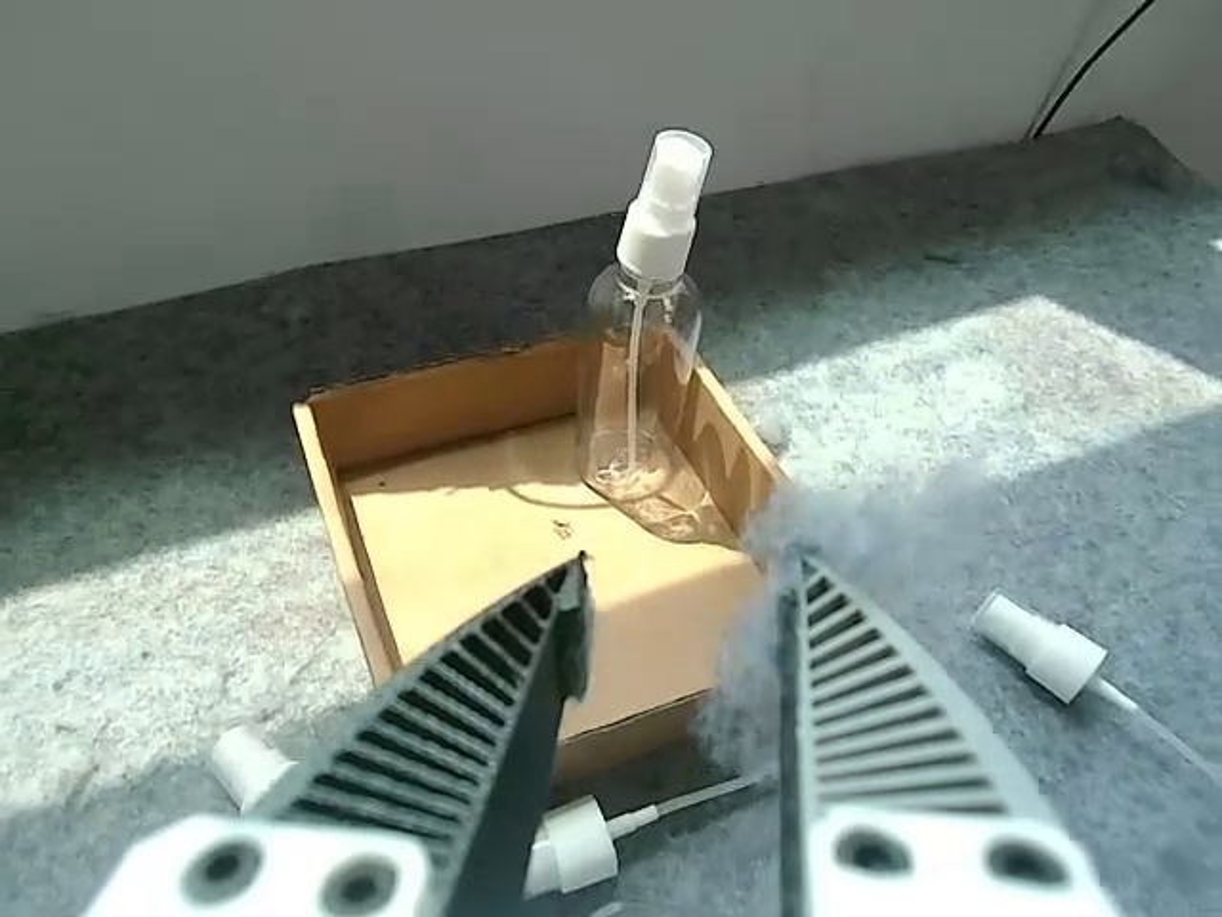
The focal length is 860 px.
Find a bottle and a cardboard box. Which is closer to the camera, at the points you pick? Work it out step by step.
Bottle: pixel (638, 358), depth ≈ 30.4 cm
Cardboard box: pixel (451, 491), depth ≈ 34.1 cm
Compare the depths: 30.4 < 34.1
Answer: bottle
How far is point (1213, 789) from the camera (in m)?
0.293
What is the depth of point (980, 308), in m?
0.461
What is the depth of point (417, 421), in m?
0.342
